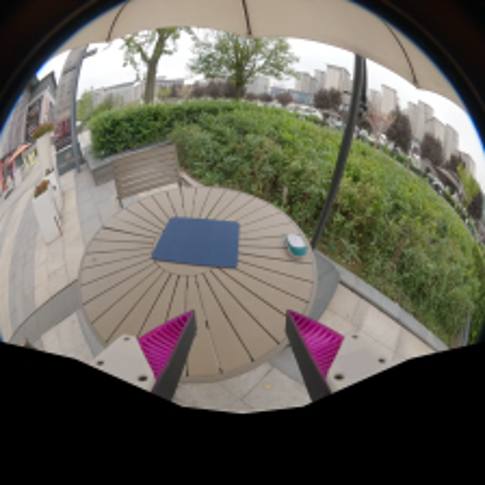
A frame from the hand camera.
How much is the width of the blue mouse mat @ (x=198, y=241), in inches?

9.7 in.

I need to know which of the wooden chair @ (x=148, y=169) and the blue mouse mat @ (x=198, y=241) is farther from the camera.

The wooden chair.

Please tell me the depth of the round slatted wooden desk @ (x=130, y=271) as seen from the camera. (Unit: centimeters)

46.4 cm.

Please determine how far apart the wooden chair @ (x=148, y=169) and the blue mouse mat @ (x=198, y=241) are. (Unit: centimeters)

84.6 cm.

